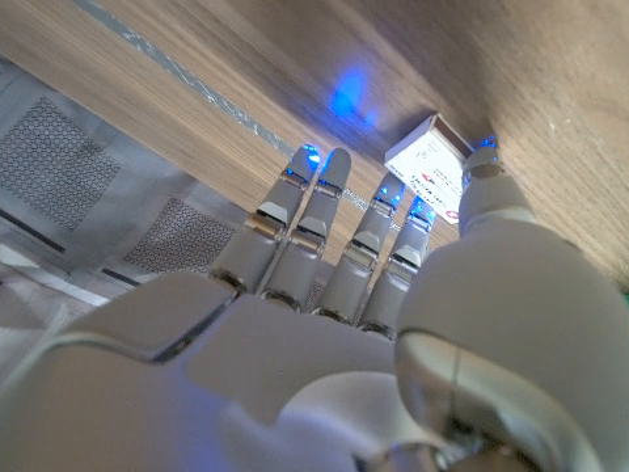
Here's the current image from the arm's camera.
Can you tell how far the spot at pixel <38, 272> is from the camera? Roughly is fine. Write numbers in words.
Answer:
thirty-nine centimetres
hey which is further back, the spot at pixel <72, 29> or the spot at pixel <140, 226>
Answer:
the spot at pixel <140, 226>
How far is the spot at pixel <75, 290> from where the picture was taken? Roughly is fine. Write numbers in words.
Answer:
thirty-nine centimetres
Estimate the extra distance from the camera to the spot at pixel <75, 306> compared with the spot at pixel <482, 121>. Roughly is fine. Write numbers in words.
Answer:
twenty-eight centimetres
